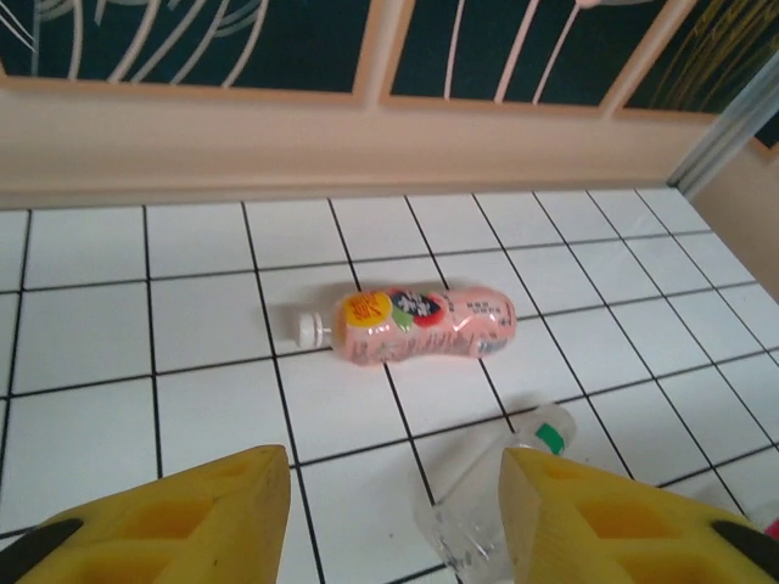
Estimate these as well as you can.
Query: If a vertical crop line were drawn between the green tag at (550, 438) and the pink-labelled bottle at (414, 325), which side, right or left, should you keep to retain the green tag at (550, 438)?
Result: right
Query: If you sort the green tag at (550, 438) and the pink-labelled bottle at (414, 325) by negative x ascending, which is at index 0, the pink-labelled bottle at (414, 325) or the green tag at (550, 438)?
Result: the green tag
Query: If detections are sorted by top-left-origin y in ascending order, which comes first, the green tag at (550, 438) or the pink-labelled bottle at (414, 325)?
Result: the pink-labelled bottle
